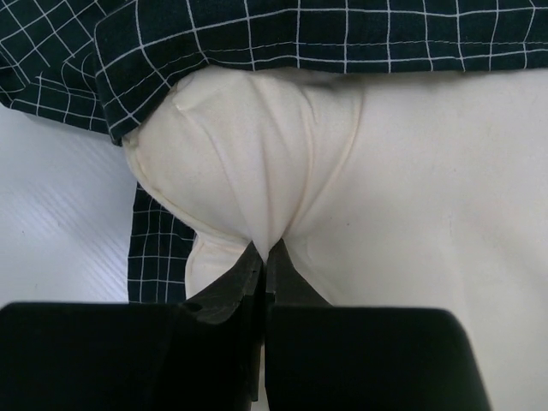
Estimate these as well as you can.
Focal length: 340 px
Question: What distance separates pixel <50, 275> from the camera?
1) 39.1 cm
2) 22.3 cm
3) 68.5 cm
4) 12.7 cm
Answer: 2

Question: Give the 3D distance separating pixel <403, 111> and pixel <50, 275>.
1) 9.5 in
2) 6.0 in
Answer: 1

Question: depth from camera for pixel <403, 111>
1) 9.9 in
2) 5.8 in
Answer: 2

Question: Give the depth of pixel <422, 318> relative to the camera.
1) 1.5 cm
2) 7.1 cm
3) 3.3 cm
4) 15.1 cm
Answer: 3

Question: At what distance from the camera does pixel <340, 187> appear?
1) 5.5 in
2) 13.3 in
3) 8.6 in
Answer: 1

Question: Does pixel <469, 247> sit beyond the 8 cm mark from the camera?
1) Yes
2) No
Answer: 1

